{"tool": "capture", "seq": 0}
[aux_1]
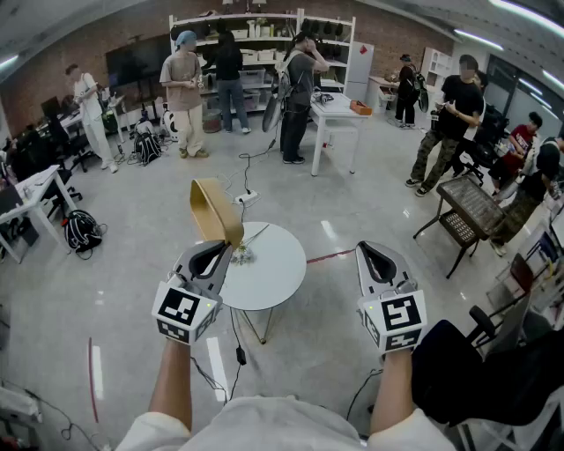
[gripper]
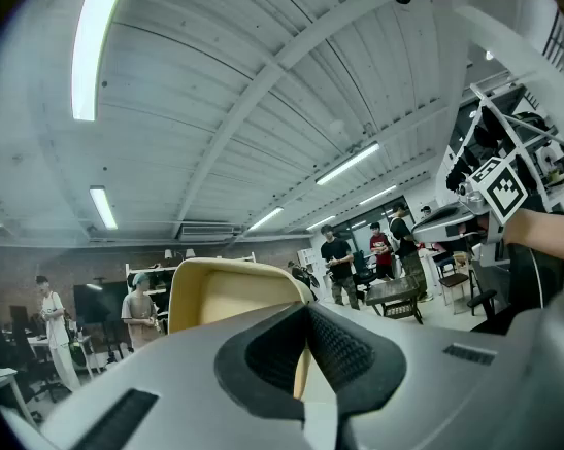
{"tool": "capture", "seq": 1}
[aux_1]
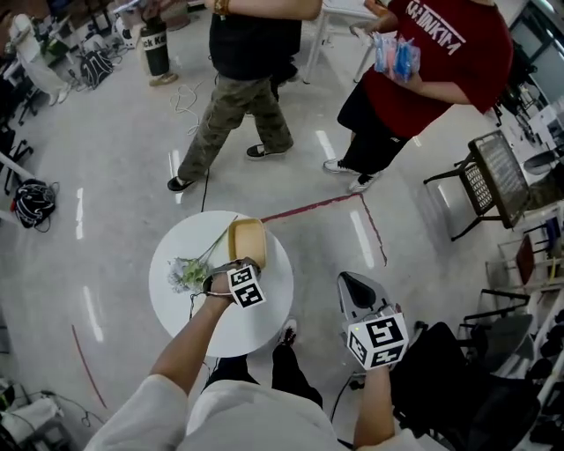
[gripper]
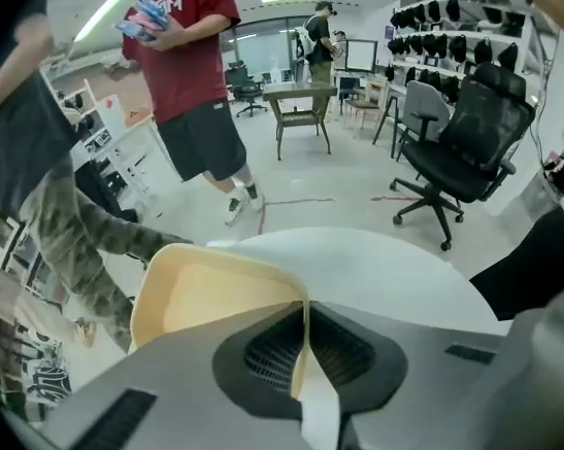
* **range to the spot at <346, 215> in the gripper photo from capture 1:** 3.4 feet
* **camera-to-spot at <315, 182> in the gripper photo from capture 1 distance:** 4.2 feet
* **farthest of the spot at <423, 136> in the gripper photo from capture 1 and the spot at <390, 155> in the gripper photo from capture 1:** the spot at <390, 155> in the gripper photo from capture 1
